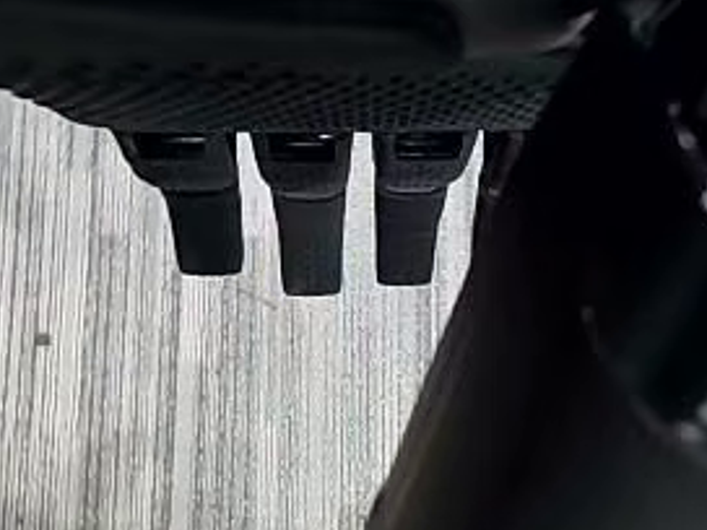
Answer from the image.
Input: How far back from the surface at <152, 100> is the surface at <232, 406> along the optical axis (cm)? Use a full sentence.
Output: Depth-wise, the surface at <232, 406> exceeds the surface at <152, 100> by 57 cm.
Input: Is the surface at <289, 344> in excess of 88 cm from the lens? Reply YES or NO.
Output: NO
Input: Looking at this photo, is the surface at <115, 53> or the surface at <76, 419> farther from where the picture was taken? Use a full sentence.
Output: Comparing how far the surface at <115, 53> and the surface at <76, 419> are from the camera, the farther is the surface at <76, 419>.
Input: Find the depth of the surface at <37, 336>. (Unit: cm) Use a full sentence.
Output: The picture puts the surface at <37, 336> at a depth of 60 cm.
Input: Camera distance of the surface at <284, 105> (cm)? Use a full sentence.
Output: From the viewpoint of this photo, the surface at <284, 105> is 9 cm away.
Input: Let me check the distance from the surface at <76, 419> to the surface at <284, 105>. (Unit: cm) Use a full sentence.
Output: The estimated distance from the surface at <284, 105> to the surface at <76, 419> is 58 cm.
